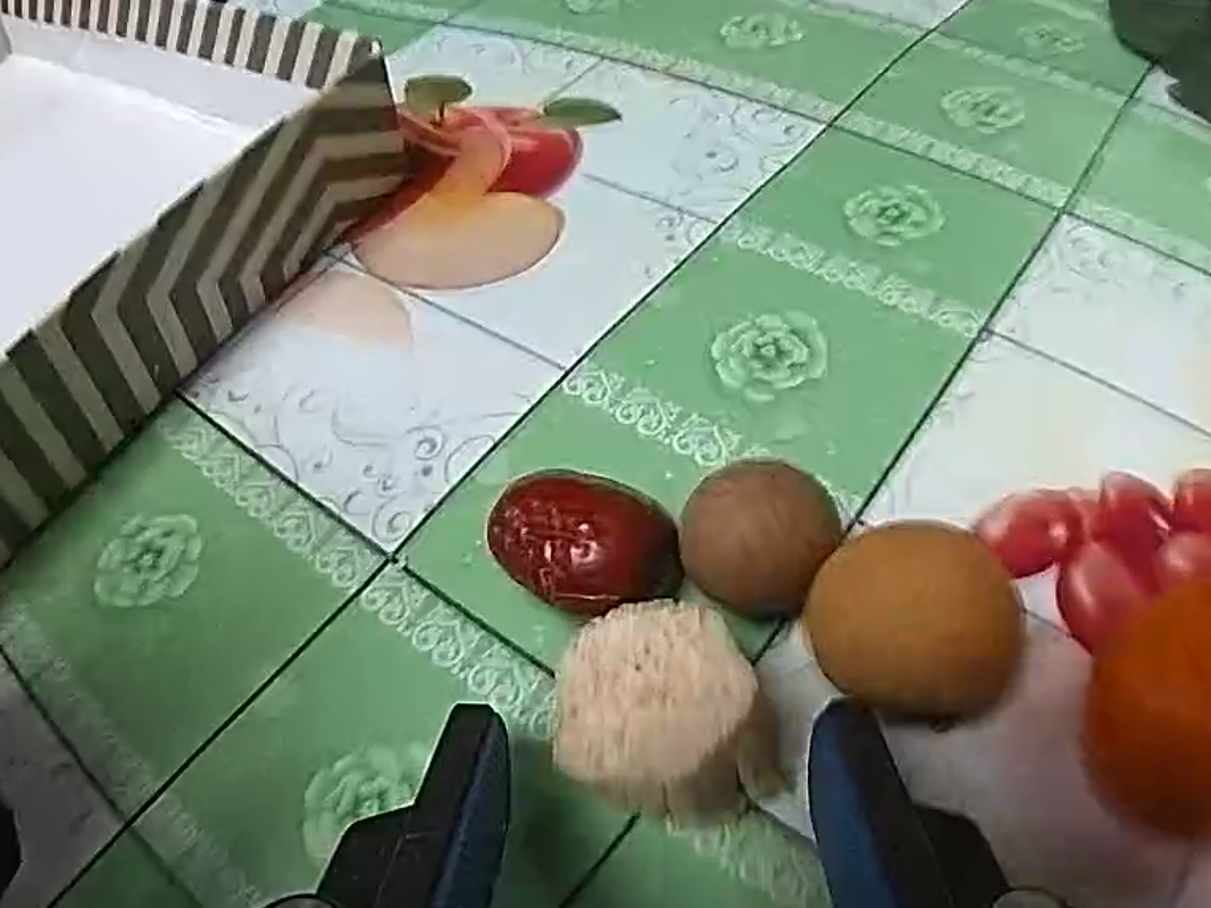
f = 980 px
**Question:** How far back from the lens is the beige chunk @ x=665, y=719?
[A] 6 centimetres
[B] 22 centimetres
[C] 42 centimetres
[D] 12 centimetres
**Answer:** D

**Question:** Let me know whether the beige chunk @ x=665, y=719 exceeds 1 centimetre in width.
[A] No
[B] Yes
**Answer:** B

